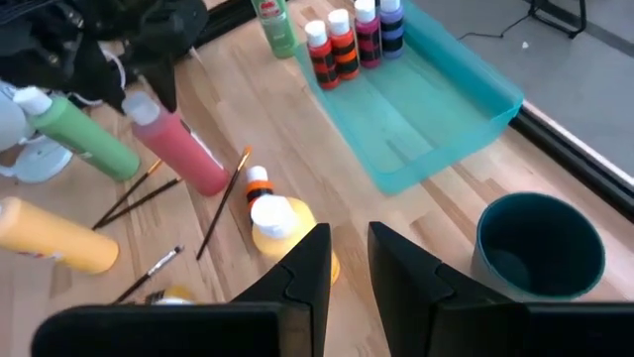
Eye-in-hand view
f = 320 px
The bottle near (x=161, y=130) — real length in centimetres? Reply in plain English. At its longest, the bottle near (x=161, y=130) measures roughly 16.0 cm.
What gripper opening do I need for the bottle near (x=161, y=130) in centimetres? Reply in plain English. The bottle near (x=161, y=130) is roughly 4.6 cm across.
Please tell me whether the bottle near (x=161, y=130) or the translucent green tray is farther from the camera. Reply in plain English. Of the bottle near (x=161, y=130) and the translucent green tray, the one with the larger depth is the translucent green tray.
